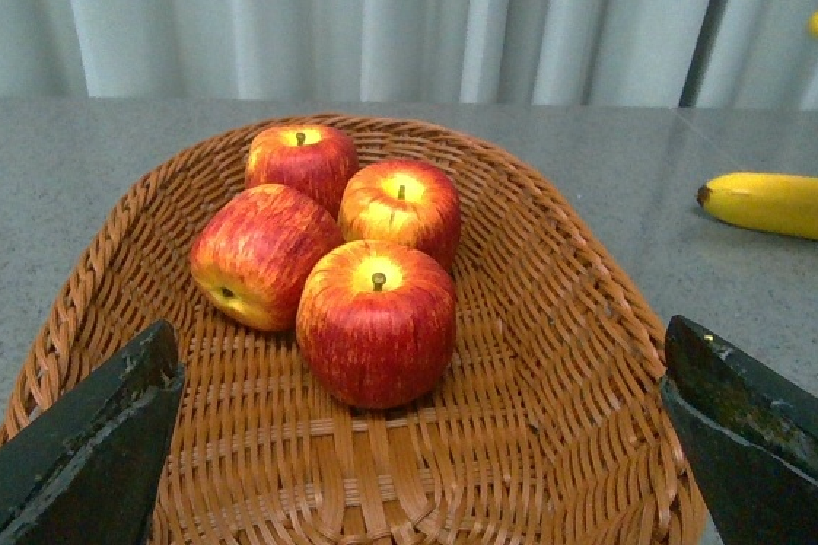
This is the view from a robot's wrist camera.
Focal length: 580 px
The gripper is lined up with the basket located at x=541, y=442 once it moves 66 millimetres to the right and 138 millimetres down.
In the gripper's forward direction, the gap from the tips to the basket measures 78 millimetres.
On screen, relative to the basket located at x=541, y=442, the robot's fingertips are higher.
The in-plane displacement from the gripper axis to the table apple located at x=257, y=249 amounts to 56 millimetres to the left and 83 millimetres down.
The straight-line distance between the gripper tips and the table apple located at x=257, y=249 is 171 millimetres.
